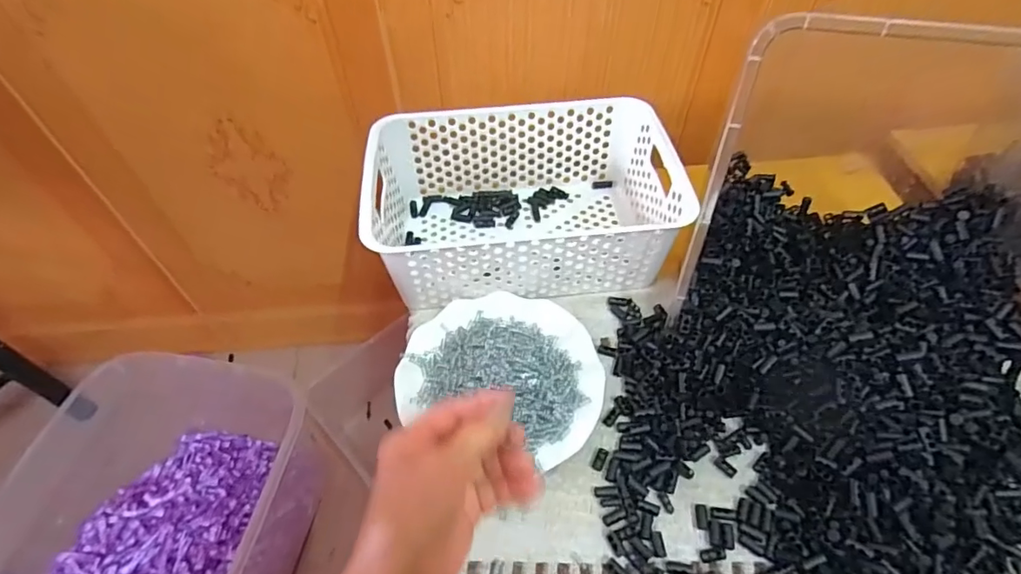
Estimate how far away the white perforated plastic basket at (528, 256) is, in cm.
56.0
